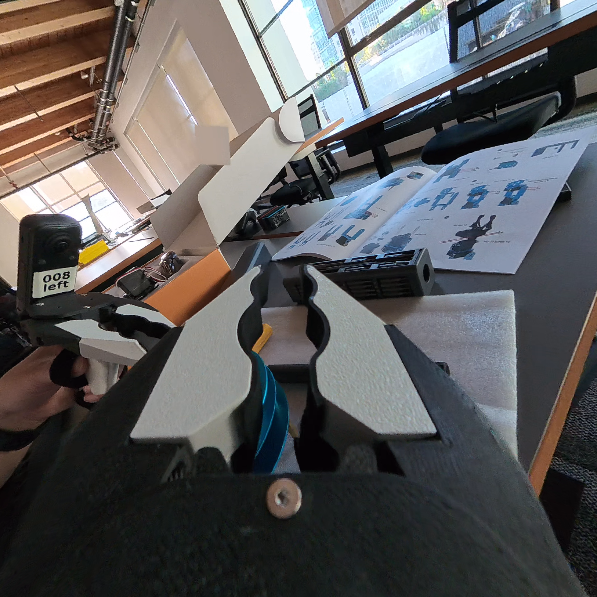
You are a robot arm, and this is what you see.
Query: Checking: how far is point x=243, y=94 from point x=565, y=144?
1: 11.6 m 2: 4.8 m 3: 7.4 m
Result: 2
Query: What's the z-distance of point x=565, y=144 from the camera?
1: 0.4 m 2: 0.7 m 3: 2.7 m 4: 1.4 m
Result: 1
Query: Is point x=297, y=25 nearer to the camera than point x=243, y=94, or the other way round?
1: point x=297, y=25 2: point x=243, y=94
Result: 1
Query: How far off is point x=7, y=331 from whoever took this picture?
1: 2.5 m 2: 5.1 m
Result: 1
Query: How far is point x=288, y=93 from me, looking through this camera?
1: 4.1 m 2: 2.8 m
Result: 1
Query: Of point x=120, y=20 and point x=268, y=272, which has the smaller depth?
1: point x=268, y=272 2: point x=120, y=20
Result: 1
